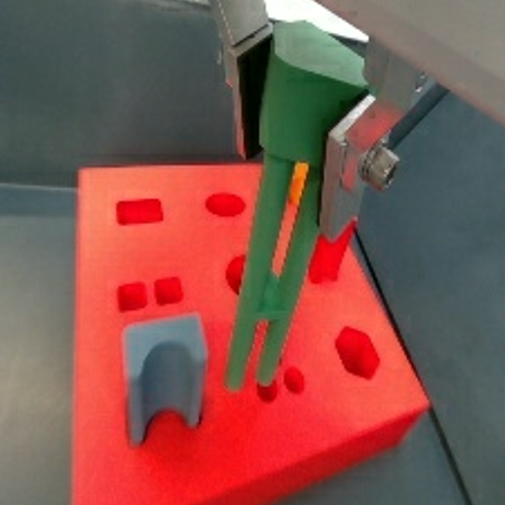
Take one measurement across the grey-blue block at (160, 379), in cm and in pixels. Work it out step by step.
Physical size ≈ 3.8 cm
Opposite edges: (128, 381), (204, 377)
Apparent size = √((204 − 128)² + (381 − 377)²) = 76 px
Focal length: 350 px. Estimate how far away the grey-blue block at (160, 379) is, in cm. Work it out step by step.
Distance = focal length × physical size / apparent size = 350 × 3.8 / 76 = 17.5 cm
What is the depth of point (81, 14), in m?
0.31
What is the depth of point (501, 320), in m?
0.30
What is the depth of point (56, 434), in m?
0.23
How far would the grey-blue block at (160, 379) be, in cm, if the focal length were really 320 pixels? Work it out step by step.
Distance = focal length × physical size / apparent size = 320 × 3.8 / 76 = 16.0 cm
